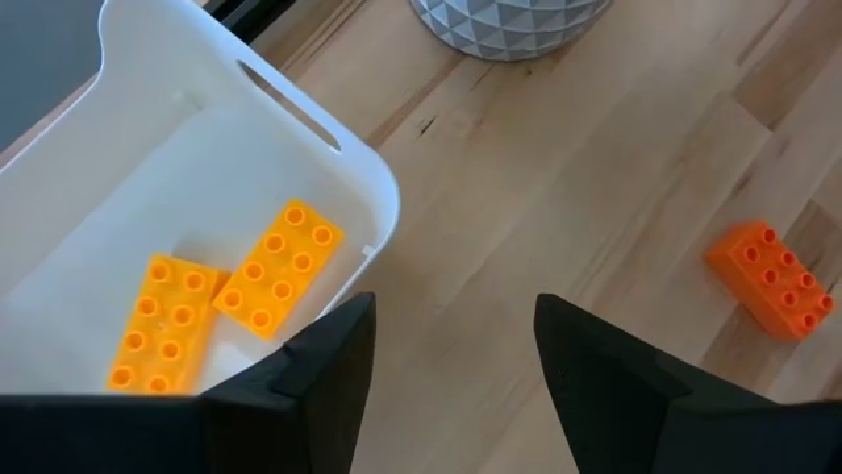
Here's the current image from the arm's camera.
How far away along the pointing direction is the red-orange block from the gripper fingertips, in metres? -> 0.120
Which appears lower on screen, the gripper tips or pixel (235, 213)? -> the gripper tips
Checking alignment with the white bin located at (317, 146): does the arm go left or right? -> left
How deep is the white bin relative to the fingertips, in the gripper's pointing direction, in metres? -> 0.114
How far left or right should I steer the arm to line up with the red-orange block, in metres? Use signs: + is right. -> 0.186
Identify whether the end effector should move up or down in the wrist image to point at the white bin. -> up
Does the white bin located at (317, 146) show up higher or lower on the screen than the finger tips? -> higher
